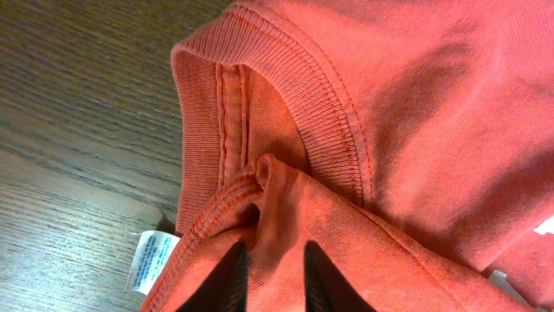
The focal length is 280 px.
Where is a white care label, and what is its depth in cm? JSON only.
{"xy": [155, 258], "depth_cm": 12.2}
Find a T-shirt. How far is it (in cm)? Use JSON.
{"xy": [415, 103], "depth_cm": 10.7}
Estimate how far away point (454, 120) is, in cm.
10.9
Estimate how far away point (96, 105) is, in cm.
11.0
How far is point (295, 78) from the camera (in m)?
0.103
